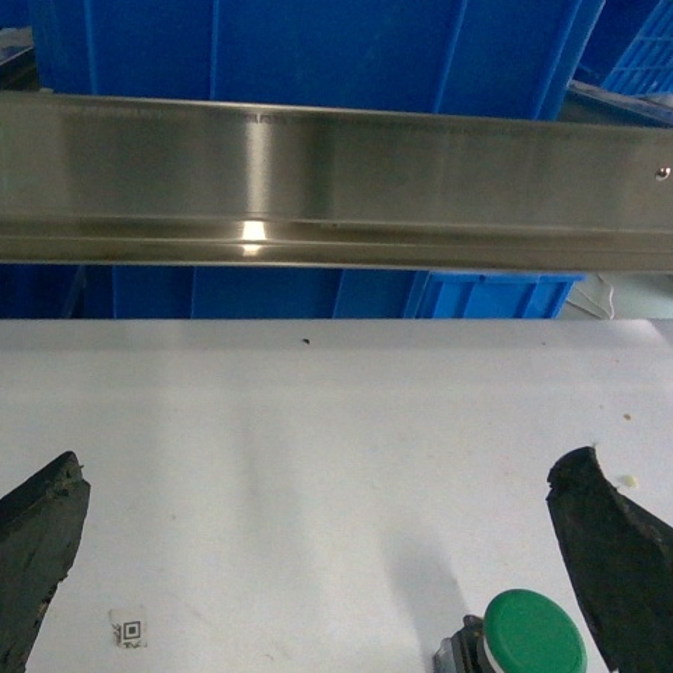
Q: After exchanging the two side halves of this picture, would the right half contain the green button located at (532, 635)?
A: yes B: no
A: B
Q: Would the green button located at (532, 635) sit on the left once the photo is rotated through 180 degrees?
A: yes B: no
A: A
Q: To slip past the small code sticker located at (131, 633) without contact, should the gripper travel along the left or right part of the frame?
A: right B: left
A: A
Q: Tapping the small code sticker located at (131, 633) on its left edge sends it which way, toward the centre or away from the centre of the image?
A: away from the centre B: toward the centre
A: B
